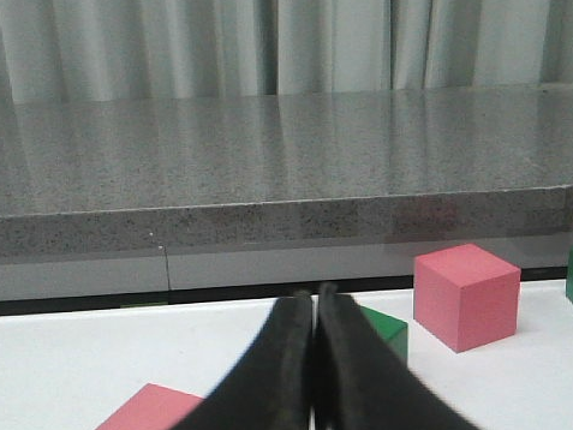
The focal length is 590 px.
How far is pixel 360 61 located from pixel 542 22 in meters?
0.354

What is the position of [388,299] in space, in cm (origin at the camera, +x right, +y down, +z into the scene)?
(9.6, 7.9, 55.1)

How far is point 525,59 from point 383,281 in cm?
77.5

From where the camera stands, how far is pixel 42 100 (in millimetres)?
1168

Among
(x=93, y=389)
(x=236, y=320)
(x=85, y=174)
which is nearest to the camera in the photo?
(x=93, y=389)

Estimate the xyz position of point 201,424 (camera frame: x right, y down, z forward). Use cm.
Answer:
(-1.0, 2.5, 7.3)

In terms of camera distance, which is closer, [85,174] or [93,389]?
[93,389]

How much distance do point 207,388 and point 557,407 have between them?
24.8cm

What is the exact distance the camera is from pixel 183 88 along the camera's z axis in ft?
3.785

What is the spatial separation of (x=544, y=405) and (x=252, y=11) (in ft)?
2.930

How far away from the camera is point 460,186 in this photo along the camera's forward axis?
1.796 ft

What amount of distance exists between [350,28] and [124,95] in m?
0.459

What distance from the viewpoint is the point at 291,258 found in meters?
0.566

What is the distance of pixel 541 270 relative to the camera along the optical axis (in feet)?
1.878

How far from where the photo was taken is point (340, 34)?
1120 mm

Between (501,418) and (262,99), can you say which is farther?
(262,99)

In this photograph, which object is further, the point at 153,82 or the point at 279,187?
the point at 153,82

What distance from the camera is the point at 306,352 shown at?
100 mm

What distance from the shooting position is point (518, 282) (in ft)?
1.520

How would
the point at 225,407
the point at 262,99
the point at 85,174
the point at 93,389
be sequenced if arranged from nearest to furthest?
1. the point at 225,407
2. the point at 93,389
3. the point at 85,174
4. the point at 262,99

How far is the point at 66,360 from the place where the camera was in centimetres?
49.5

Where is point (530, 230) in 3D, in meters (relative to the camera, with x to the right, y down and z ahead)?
(0.230, 0.014, 0.550)

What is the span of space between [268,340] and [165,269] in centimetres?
48.1
